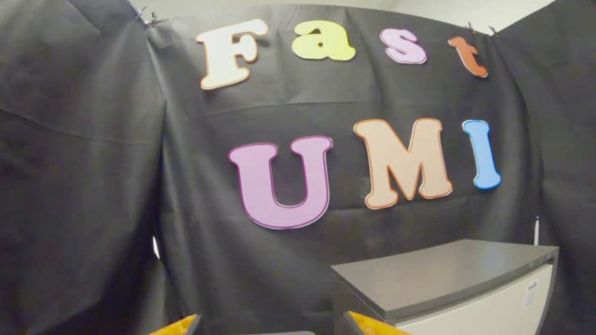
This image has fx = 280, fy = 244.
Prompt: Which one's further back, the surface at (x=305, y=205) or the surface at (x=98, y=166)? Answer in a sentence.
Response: Depth comparison of the surface at (x=305, y=205) and the surface at (x=98, y=166): the farther is the surface at (x=305, y=205).

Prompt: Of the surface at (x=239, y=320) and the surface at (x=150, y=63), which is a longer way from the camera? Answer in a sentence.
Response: In terms of distance to the camera, between the surface at (x=239, y=320) and the surface at (x=150, y=63) the larger belongs to the surface at (x=150, y=63).

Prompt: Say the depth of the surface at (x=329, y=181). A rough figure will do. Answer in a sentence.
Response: Seen from the camera, the surface at (x=329, y=181) lies at a depth of 63 centimeters.

